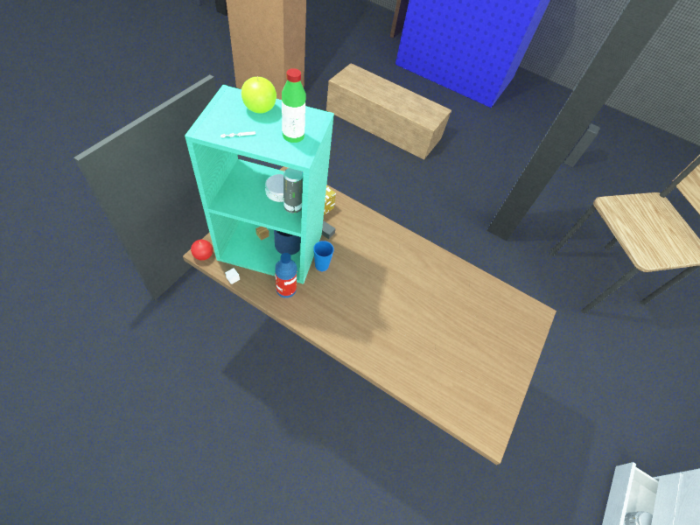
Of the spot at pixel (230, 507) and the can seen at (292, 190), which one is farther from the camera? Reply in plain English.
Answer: Farther: the spot at pixel (230, 507)
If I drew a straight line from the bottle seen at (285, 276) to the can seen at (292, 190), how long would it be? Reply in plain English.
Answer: Just about 0.27 m.
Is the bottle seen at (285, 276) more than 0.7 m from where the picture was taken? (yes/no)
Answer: Yes
